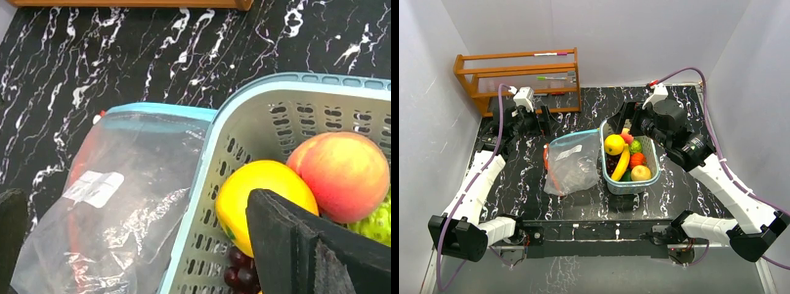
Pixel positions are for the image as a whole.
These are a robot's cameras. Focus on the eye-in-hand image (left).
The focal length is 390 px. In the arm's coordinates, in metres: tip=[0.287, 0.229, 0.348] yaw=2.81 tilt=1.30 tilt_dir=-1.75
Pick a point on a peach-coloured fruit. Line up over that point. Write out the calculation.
Peach-coloured fruit: at (338, 174)
Where the gripper would land: (285, 266)
Offset right in the image ≈ 0.070 m
Offset up in the image ≈ 0.054 m
Image right, in the arm's axes = (cos(yaw), sin(yaw)) = (cos(2.81), sin(2.81)) = (-0.946, 0.326)
Image up, in the arm's axes = (-sin(yaw), cos(yaw)) = (-0.326, -0.946)
Move = offset right × image right + offset up × image up = 0.070 × (-0.946, 0.326) + 0.054 × (-0.326, -0.946) = (-0.084, -0.028) m
New position = tip + move = (0.287, 0.229) + (-0.084, -0.028) = (0.203, 0.201) m
Length of the move = √((-0.084)² + (-0.028)²) = 0.089 m
Lined up to begin with (within 0.02 m)? 0.089 ≥ 0.02, so no
